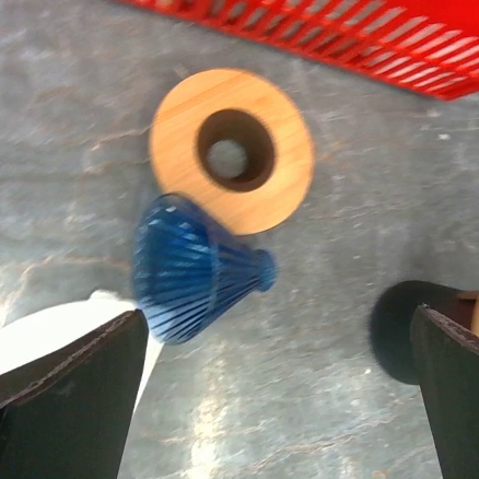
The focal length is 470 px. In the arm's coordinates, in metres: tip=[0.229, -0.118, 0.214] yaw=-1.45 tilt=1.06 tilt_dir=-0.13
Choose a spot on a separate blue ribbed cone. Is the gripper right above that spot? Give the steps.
Separate blue ribbed cone: at (198, 270)
Spot straight below the gripper: (178, 322)
Gap right in the image: about 0.010 m
Gap up in the image: about 0.032 m
Image right, in the arm's axes = (cos(yaw), sin(yaw)) = (cos(-1.45), sin(-1.45)) = (0.121, -0.993)
Image up, in the arm's axes = (-sin(yaw), cos(yaw)) = (0.993, 0.121)
Move = gap right * image right + gap up * image up = 0.010 * (0.121, -0.993) + 0.032 * (0.993, 0.121) = (0.033, -0.006) m
New position = tip + move = (0.229, -0.118) + (0.033, -0.006) = (0.262, -0.124) m
Distance to move = sqrt(0.033^2 + (-0.006)^2) = 0.034 m
Lined up (within 0.02 m)? 0.034 >= 0.02, so no
